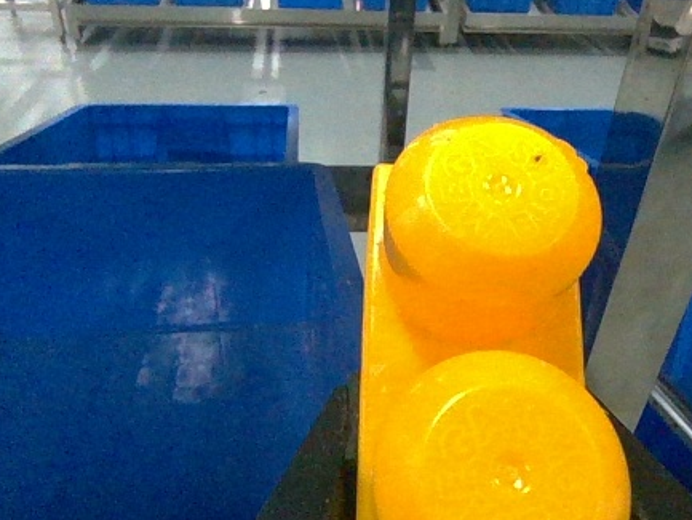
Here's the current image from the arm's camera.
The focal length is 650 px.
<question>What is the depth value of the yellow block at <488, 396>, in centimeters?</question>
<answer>The camera is 6.5 cm from the yellow block at <488, 396>.</answer>
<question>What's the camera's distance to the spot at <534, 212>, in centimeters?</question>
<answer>That's 6.6 cm.</answer>
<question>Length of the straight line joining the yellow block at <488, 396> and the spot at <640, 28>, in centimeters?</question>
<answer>~19.3 cm</answer>
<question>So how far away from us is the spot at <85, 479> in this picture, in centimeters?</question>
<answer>It's about 48.4 cm away.</answer>
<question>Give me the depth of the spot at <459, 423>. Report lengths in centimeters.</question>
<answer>It's 6.5 cm away.</answer>
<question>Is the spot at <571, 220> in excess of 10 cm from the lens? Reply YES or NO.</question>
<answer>NO</answer>
